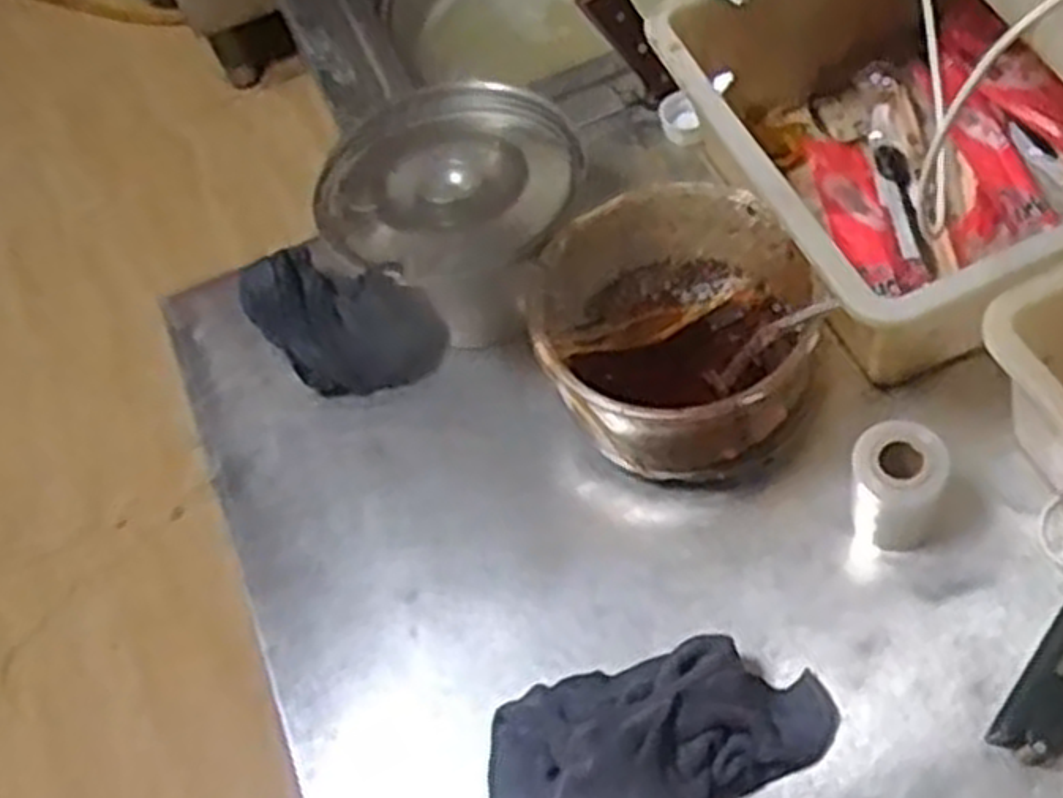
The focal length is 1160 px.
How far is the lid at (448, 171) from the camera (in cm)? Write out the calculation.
Opposite edges: (316, 183), (582, 183)
True size: about 18.0 cm
Size in the image = 582 - 316 = 266 px
Depth = focal length * true size / size in the image = 1160 * 18.0 / 266 = 78.5 cm
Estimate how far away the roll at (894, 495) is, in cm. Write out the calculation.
Opposite edges: (900, 420), (900, 553)
True size: about 7.8 cm
Size in the image = 553 - 420 = 133 px
Depth = focal length * true size / size in the image = 1160 * 7.8 / 133 = 68.0 cm
